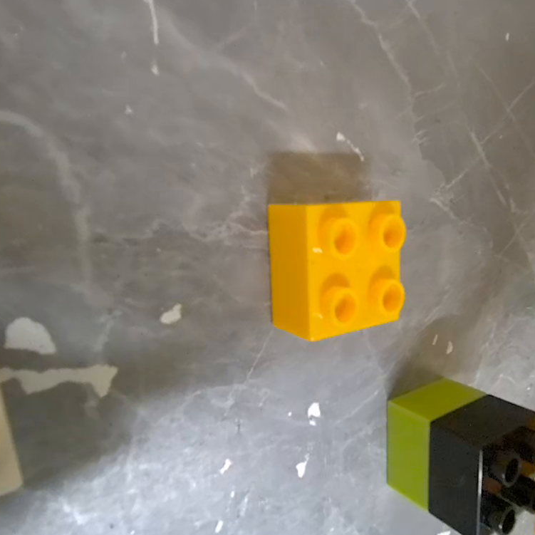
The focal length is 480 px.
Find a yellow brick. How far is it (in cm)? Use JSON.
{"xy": [332, 244], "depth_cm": 11.3}
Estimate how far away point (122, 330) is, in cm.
11.0
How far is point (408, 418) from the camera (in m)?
0.16
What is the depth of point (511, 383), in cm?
21.1
